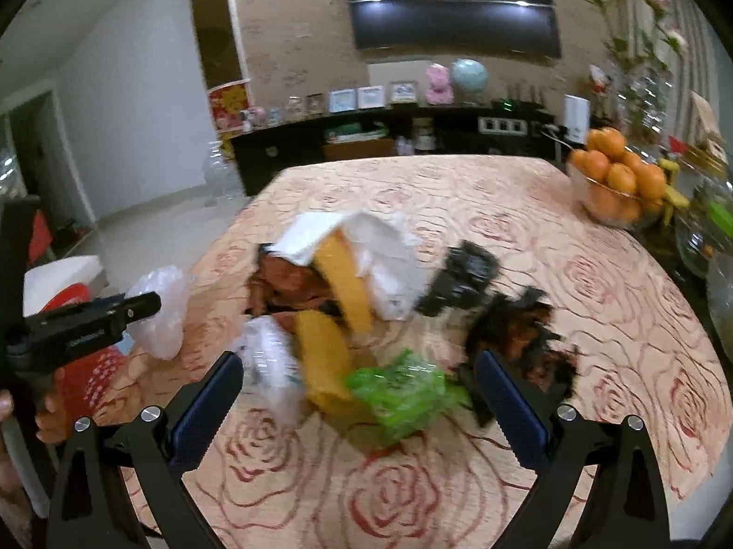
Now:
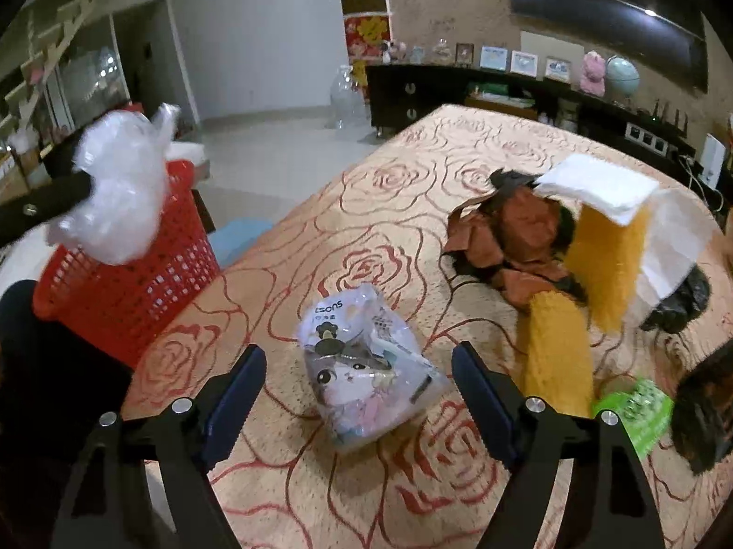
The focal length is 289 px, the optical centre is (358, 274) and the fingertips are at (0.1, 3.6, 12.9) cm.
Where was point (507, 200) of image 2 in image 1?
[261, 267]
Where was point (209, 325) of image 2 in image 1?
[120, 397]
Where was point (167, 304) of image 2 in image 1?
[93, 395]
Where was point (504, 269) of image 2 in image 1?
[272, 313]
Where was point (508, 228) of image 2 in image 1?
[272, 284]
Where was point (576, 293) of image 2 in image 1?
[337, 311]
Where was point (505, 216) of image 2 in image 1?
[266, 277]
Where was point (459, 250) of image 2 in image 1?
[247, 309]
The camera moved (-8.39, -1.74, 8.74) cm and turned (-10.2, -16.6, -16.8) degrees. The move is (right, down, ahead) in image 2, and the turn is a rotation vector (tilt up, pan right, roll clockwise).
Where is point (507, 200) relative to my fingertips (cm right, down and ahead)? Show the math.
Same point in image 1: (261, 267)
Lens distortion: too large to triangulate
Estimated depth ≈ 14.0 cm
Right of the camera ≈ 8.2 cm
Down from the camera ≈ -4.1 cm
Offset = (right, down, depth) - fingertips = (8.2, -4.1, 14.0) - (0.1, 3.6, 12.9) = (8.1, -7.7, 1.1) cm
Between the fingers? no
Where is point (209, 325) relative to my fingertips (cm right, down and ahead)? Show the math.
Same point in image 1: (120, 397)
Lens distortion: too large to triangulate
Estimated depth ≈ 17.4 cm
Right of the camera ≈ -10.1 cm
Down from the camera ≈ 3.5 cm
Offset = (right, down, depth) - fingertips = (-10.1, 3.5, 17.4) - (0.1, 3.6, 12.9) = (-10.2, -0.1, 4.5) cm
Between the fingers? no
